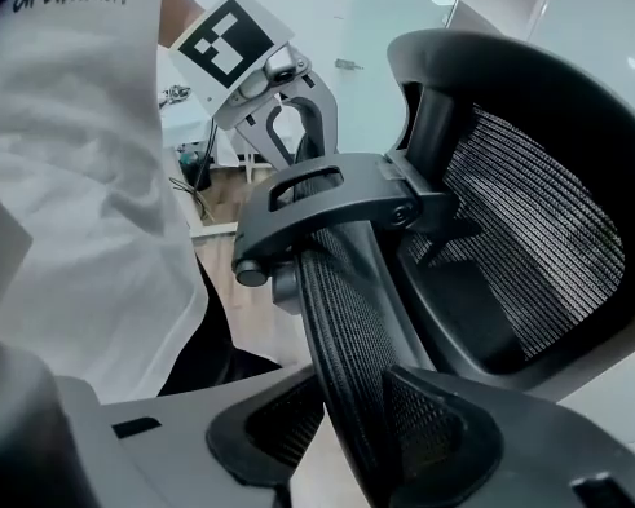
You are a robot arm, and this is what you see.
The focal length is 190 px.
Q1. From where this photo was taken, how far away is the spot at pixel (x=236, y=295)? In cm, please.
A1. I'd estimate 94.8 cm.

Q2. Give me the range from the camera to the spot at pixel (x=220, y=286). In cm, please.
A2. It's roughly 96.7 cm from the lens.

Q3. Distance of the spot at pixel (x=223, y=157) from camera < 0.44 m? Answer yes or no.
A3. No

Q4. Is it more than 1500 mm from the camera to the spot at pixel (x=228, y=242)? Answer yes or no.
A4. No

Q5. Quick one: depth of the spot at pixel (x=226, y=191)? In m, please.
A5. Looks like 1.448 m.

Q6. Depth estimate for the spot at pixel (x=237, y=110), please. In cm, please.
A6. 16.8 cm or so.

